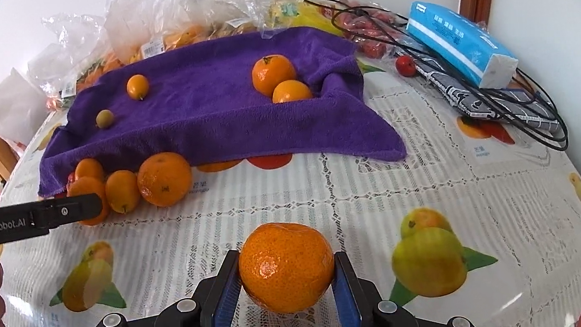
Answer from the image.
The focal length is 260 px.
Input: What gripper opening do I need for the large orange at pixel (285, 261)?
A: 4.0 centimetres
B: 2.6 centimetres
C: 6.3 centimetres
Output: A: 4.0 centimetres
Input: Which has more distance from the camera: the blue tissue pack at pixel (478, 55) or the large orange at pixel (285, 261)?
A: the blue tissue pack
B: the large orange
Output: A: the blue tissue pack
